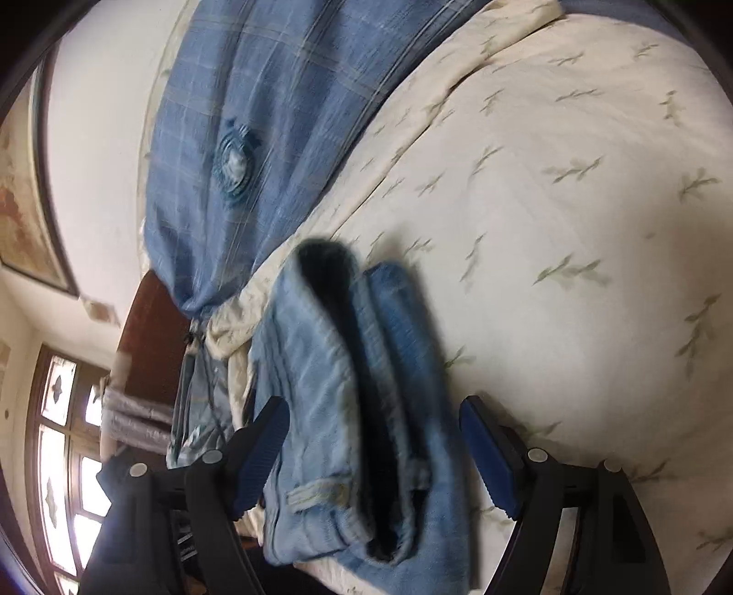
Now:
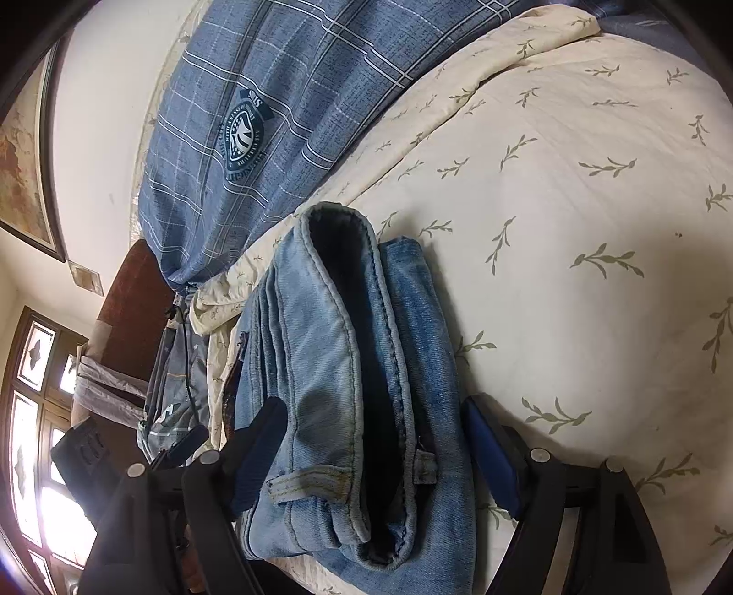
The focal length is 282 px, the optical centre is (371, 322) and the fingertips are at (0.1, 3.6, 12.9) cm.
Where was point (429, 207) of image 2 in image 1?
[411, 226]
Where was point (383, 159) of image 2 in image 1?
[367, 178]
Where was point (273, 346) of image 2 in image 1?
[279, 375]
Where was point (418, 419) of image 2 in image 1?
[410, 432]
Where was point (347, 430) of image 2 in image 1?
[347, 446]
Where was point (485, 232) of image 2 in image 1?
[459, 250]
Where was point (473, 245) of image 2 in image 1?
[449, 264]
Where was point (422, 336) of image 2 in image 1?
[409, 356]
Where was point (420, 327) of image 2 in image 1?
[407, 347]
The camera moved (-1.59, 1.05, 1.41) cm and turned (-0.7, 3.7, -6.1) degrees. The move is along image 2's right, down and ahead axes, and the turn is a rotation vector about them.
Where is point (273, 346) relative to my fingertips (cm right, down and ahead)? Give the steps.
Same point in image 1: (279, 375)
Lens distortion: small
With the camera's turn undone = (279, 375) rotated by (0.7, -3.7, 6.1) degrees = (254, 361)
Shift in x = 254 - 273 = -19 px
Pixels from centre = 254 - 371 = -117 px
Depth = (focal length * move right - pixels from centre * move ahead) / shift = (282 * (-1.59) - (-117) * 1.41) / (-19) = (-448.38 - (-164.97)) / (-19) = -283.41 / (-19) = 14.9 cm
Right of the camera ~ -5.4 cm
Down from the camera ~ 1.3 cm
From the fingertips = (right, down, depth) - fingertips = (-5.4, 1.3, 14.9) - (0.1, 3.6, 12.9) = (-5.5, -2.3, 2.0) cm
If I closed now, would that point be between the fingertips? no
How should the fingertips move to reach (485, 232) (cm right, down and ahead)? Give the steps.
Same point in image 1: (459, 250)
Lens distortion: too large to triangulate
Depth ~ 12.9 cm
Right of the camera ~ 5.7 cm
Down from the camera ~ -4.6 cm
From the fingertips = (right, down, depth) - fingertips = (5.7, -4.6, 12.9) - (0.1, 3.6, 12.9) = (5.6, -8.2, 0.0) cm
If I closed now, would that point be between the fingertips? no
